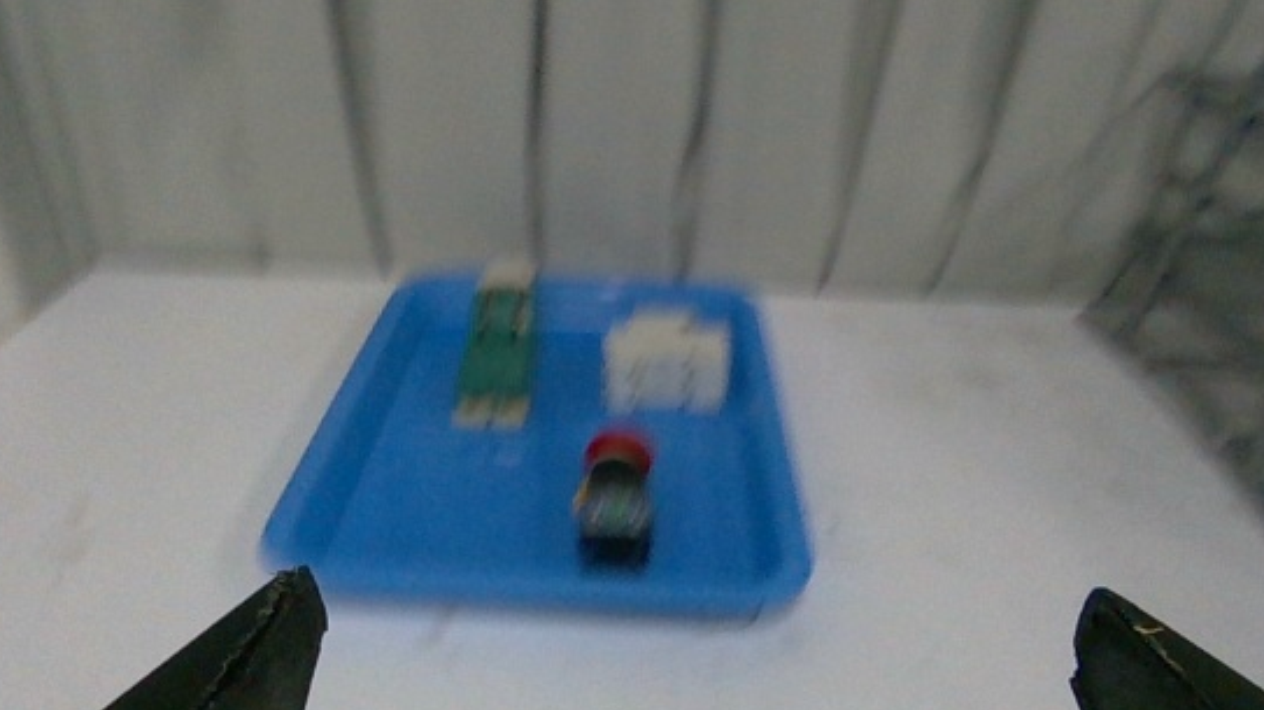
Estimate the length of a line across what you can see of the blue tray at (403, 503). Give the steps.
Actual size ≈ 25.9 cm
Opposite edges: (318, 430), (788, 455)
Size in pixels = √((788 − 318)² + (455 − 430)²) = 471 px
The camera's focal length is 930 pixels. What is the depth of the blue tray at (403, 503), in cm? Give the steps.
Depth = focal length × actual size ÷ size in pixels = 930 × 25.9 ÷ 471 = 51.1 cm
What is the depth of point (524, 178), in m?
0.69
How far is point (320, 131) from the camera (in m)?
0.68
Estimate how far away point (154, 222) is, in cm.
73.3
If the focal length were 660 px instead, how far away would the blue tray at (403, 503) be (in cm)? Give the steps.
Depth = focal length × actual size ÷ size in pixels = 660 × 25.9 ÷ 471 = 36.3 cm
